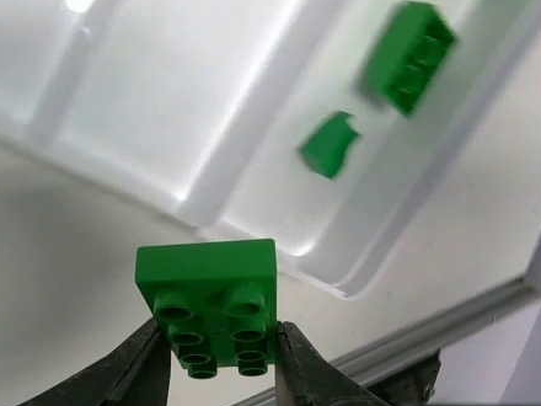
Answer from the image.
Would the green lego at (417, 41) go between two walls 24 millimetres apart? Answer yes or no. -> No
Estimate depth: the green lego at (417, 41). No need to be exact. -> 244 millimetres
